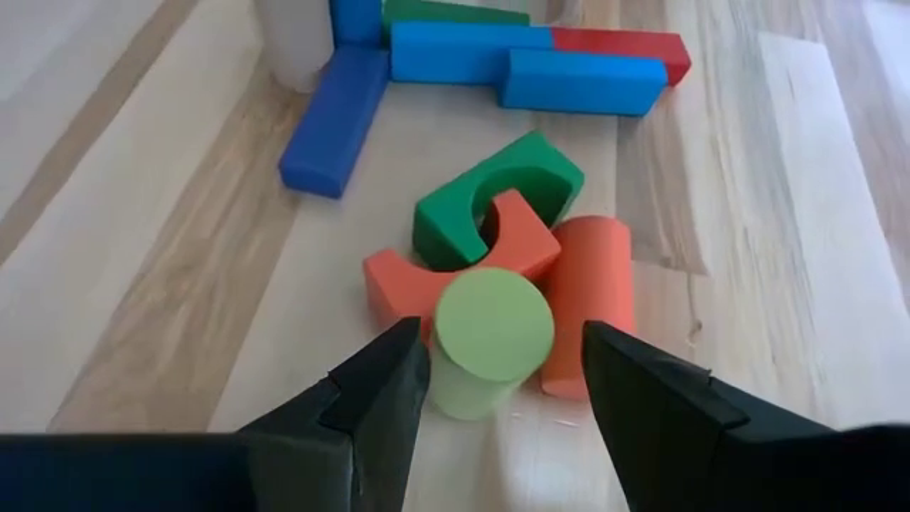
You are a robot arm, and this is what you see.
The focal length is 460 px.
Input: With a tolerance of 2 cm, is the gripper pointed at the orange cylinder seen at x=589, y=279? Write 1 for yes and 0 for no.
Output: 0
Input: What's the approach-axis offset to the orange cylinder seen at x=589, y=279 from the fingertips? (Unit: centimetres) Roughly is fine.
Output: approximately 5 cm
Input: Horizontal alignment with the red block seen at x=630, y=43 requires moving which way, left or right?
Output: right
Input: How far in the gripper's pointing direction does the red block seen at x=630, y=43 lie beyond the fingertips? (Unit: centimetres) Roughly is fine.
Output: approximately 16 cm
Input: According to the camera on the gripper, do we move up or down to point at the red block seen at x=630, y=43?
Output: up
